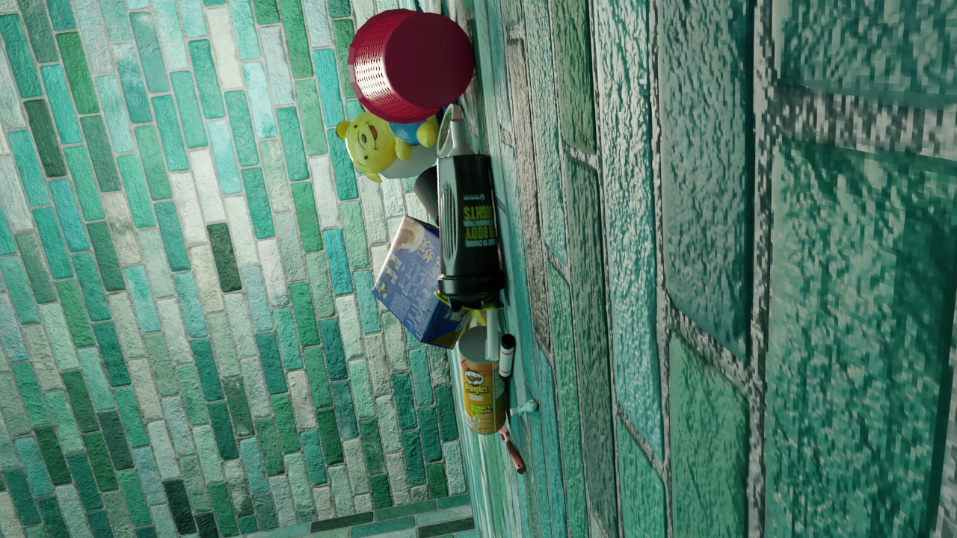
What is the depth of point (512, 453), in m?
1.159
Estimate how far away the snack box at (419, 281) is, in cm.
113.7
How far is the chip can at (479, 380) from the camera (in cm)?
115.3
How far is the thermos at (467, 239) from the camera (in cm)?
98.0
